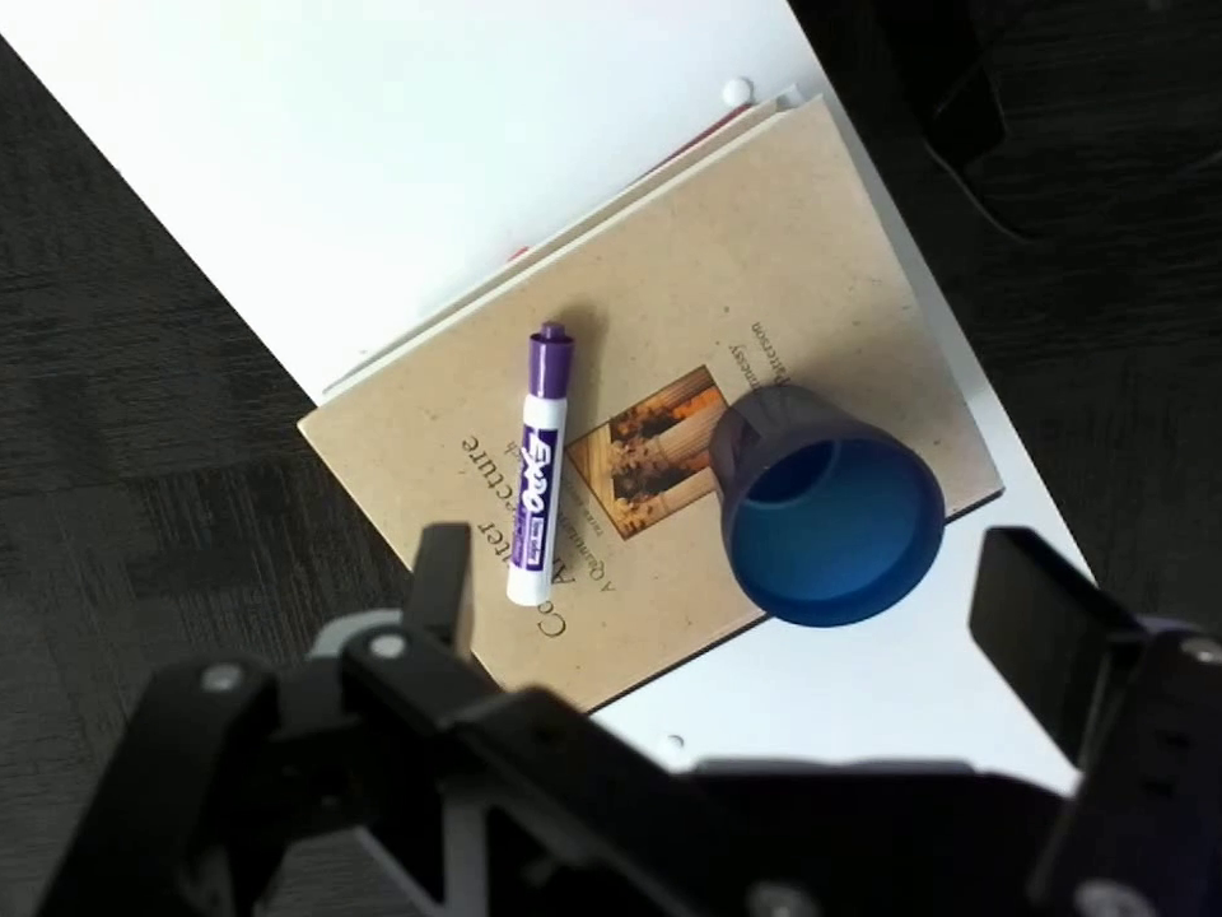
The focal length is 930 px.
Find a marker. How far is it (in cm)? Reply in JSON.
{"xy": [541, 465], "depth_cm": 37.8}
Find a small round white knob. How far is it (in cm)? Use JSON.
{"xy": [736, 91], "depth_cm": 43.6}
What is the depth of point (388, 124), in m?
0.44
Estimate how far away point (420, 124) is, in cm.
43.6
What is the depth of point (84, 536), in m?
1.19
